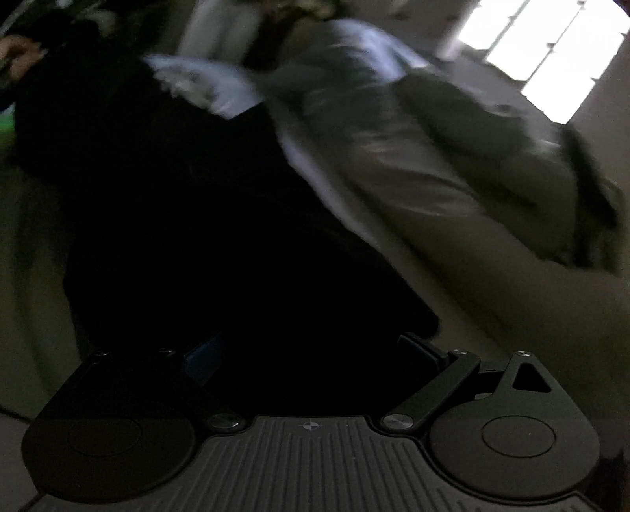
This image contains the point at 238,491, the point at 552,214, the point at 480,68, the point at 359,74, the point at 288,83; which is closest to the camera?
the point at 238,491

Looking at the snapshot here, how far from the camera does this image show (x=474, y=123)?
46.4 centimetres

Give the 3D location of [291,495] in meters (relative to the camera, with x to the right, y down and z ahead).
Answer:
(-0.003, 0.038, 0.036)

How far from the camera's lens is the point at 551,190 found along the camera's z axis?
362 mm

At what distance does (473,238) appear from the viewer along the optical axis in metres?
0.400

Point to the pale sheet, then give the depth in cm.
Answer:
(377, 39), 61.7 cm

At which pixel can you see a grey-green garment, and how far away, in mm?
(491, 130), 446 mm

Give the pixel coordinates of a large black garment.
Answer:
(196, 196)

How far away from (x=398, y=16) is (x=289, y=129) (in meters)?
0.990

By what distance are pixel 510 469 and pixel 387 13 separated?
151.3cm

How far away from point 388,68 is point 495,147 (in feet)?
0.983

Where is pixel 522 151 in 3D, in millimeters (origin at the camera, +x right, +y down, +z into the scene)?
(393, -200, 408)

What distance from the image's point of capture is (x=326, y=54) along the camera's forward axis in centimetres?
61.1

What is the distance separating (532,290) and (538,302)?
2.3 centimetres

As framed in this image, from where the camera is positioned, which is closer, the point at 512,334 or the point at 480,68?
the point at 512,334

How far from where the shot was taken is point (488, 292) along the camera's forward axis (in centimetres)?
39.8

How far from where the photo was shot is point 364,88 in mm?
526

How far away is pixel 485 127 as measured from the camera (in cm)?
45.3

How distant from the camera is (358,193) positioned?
511 millimetres

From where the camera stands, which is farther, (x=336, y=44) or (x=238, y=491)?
(x=336, y=44)
